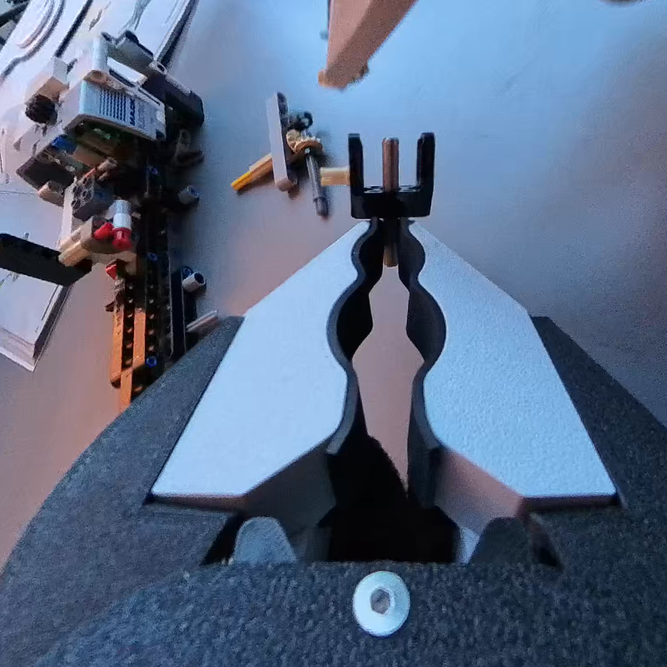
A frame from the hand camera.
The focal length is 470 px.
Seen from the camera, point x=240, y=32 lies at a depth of 28.2 cm.
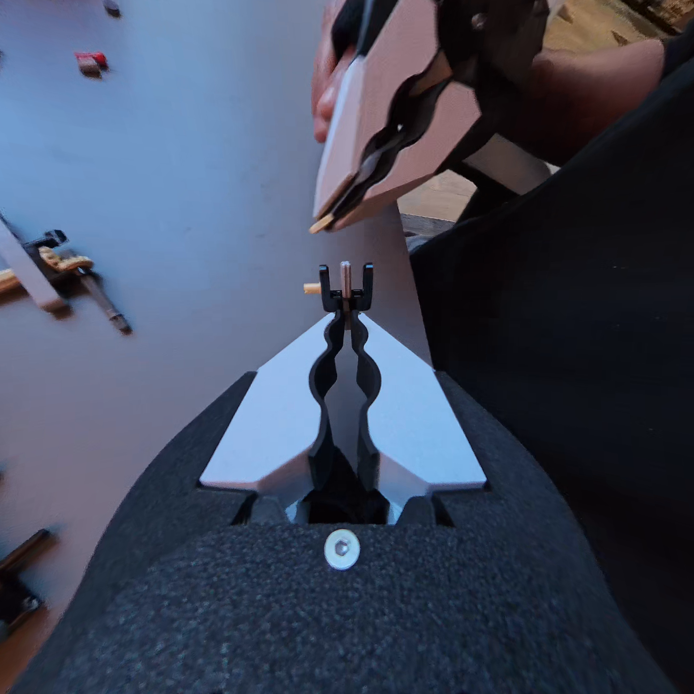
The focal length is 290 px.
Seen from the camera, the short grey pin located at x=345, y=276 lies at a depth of 13.1 cm.
